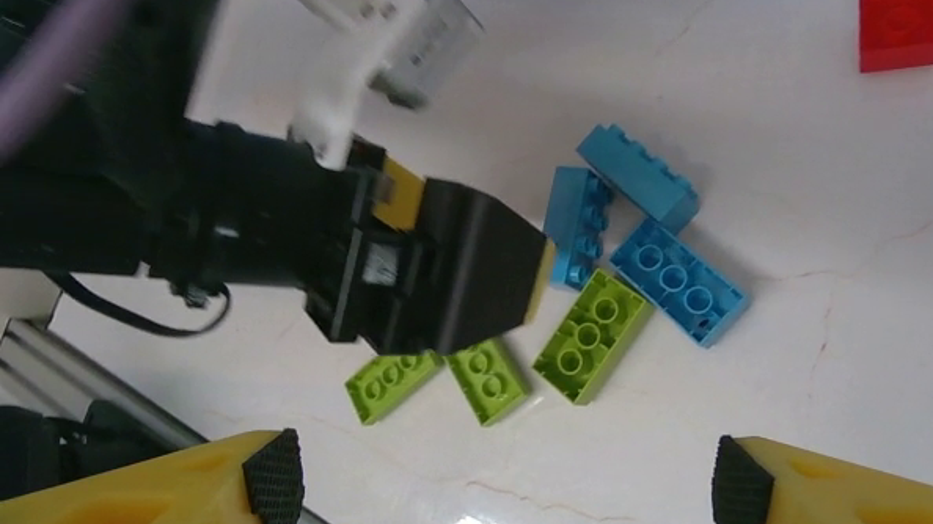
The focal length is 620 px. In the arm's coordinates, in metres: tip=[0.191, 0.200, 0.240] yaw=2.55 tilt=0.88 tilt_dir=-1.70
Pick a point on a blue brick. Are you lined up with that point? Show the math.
Blue brick: at (685, 289)
Spot straight below the gripper: (738, 443)
Gap right in the picture ≈ -0.016 m
Gap up in the picture ≈ 0.072 m
Picture right, in the arm's axes = (cos(yaw), sin(yaw)) = (cos(2.55), sin(2.55)) = (-0.830, 0.558)
Picture up, in the arm's axes = (-sin(yaw), cos(yaw)) = (-0.558, -0.830)
Move = gap right * picture right + gap up * picture up = -0.016 * (-0.830, 0.558) + 0.072 * (-0.558, -0.830) = (-0.027, -0.069) m
New position = tip + move = (0.191, 0.200) + (-0.027, -0.069) = (0.164, 0.131) m
Length of the move = sqrt((-0.027)^2 + (-0.069)^2) = 0.074 m
Lined up (within 0.02 m)? 0.074 >= 0.02, so no
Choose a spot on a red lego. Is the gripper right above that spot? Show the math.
Red lego: at (899, 19)
Spot straight below the gripper: (738, 443)
Gap right in the picture ≈ 0.091 m
Gap up in the picture ≈ 0.183 m
Picture right, in the arm's axes = (cos(yaw), sin(yaw)) = (cos(2.55), sin(2.55)) = (-0.830, 0.558)
Picture up, in the arm's axes = (-sin(yaw), cos(yaw)) = (-0.558, -0.830)
Move = gap right * picture right + gap up * picture up = 0.091 * (-0.830, 0.558) + 0.183 * (-0.558, -0.830) = (-0.178, -0.101) m
New position = tip + move = (0.191, 0.200) + (-0.178, -0.101) = (0.013, 0.099) m
Length of the move = sqrt((-0.178)^2 + (-0.101)^2) = 0.205 m
Lined up (within 0.02 m)? 0.205 >= 0.02, so no
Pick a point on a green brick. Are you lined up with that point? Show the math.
Green brick: at (608, 312)
Spot straight below the gripper: (738, 443)
Gap right in the picture ≈ -0.057 m
Gap up in the picture ≈ 0.064 m
Picture right, in the arm's axes = (cos(yaw), sin(yaw)) = (cos(2.55), sin(2.55)) = (-0.830, 0.558)
Picture up, in the arm's axes = (-sin(yaw), cos(yaw)) = (-0.558, -0.830)
Move = gap right * picture right + gap up * picture up = -0.057 * (-0.830, 0.558) + 0.064 * (-0.558, -0.830) = (0.012, -0.085) m
New position = tip + move = (0.191, 0.200) + (0.012, -0.085) = (0.203, 0.115) m
Length of the move = sqrt(0.012^2 + (-0.085)^2) = 0.086 m
Lined up (within 0.02 m)? 0.086 >= 0.02, so no
